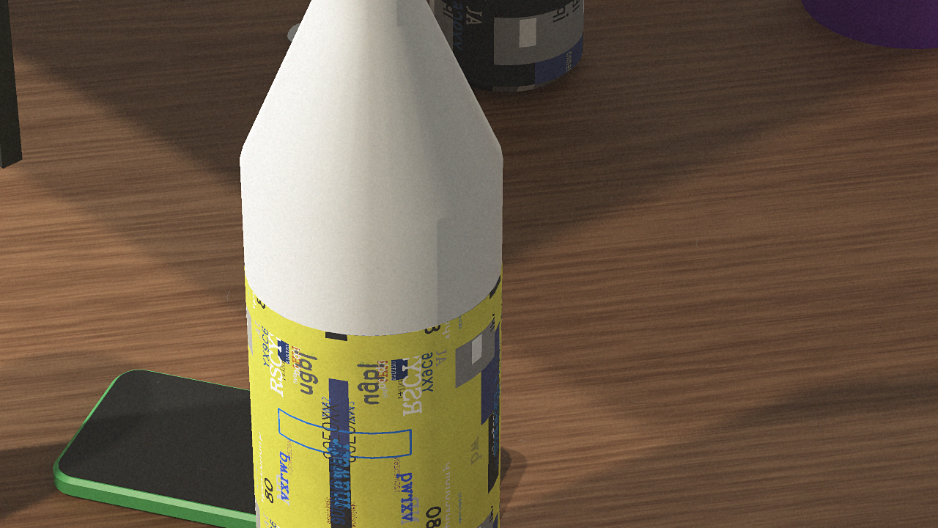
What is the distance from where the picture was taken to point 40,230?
1205mm

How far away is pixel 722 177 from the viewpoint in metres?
1.238

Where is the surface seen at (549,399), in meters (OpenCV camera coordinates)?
(0.029, 0.049, 1.113)

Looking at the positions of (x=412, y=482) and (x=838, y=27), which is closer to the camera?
(x=412, y=482)

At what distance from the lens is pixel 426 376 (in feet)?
2.939

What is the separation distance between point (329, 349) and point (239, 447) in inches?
7.65

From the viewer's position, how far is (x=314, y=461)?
91.4 cm

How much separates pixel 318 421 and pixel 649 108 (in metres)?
0.411

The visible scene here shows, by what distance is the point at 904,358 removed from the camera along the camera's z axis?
1.134 meters

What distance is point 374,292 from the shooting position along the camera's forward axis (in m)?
0.876

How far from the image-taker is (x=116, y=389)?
3.620ft

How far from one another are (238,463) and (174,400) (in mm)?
44

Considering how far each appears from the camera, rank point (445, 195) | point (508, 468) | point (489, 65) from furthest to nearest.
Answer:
point (489, 65) → point (508, 468) → point (445, 195)

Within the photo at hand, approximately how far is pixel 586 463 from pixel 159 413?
15.1 centimetres

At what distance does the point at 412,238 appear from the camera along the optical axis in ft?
2.848

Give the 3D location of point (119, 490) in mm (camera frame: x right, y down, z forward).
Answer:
(-119, 77, 1056)

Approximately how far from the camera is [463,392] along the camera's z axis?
90.8cm

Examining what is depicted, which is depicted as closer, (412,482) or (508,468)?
(412,482)

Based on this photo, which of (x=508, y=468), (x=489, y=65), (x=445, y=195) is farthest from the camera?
(x=489, y=65)

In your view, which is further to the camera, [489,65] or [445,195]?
[489,65]

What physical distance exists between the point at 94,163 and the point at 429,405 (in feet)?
1.244

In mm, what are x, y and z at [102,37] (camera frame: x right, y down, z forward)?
(-157, -97, 1331)

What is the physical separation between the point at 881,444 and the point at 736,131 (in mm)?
215
